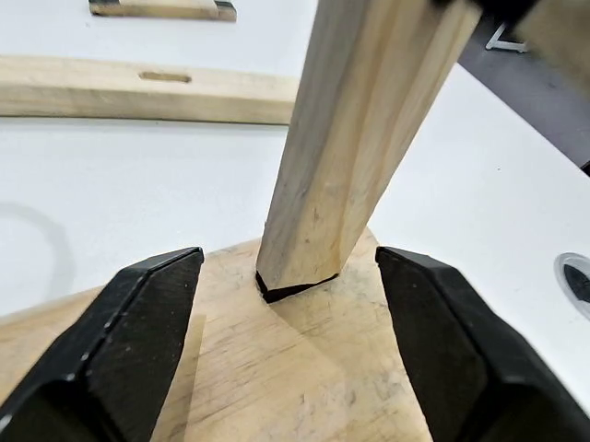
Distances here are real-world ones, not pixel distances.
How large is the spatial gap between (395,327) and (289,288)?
0.148 feet

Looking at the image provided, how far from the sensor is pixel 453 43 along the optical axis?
60mm

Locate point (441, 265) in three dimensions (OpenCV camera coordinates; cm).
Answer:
(4.1, 0.8, 7.7)

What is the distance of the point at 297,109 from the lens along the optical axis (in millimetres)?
76

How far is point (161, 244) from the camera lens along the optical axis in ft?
0.484

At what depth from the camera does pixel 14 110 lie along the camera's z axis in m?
0.159

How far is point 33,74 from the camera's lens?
0.157m

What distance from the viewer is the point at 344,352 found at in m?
0.114

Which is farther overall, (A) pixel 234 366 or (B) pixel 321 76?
(A) pixel 234 366

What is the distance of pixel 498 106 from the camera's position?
33.8cm

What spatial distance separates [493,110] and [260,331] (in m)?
0.382

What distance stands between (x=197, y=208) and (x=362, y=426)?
13.4 centimetres

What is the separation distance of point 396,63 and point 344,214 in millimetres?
45

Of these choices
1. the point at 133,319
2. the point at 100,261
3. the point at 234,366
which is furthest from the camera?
the point at 100,261

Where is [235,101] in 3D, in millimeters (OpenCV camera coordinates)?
(-40, -94, 194)

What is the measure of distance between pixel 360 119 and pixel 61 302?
11.7cm

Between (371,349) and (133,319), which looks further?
(371,349)

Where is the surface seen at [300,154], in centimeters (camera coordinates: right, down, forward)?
(0.2, -2.4, 8.0)

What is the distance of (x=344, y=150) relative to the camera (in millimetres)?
75

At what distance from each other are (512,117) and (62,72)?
43.1 centimetres

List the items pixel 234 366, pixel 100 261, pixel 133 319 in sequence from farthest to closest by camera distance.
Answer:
pixel 100 261 > pixel 234 366 > pixel 133 319

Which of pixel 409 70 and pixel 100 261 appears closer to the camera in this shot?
pixel 409 70

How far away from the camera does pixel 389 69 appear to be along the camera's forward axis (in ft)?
0.202
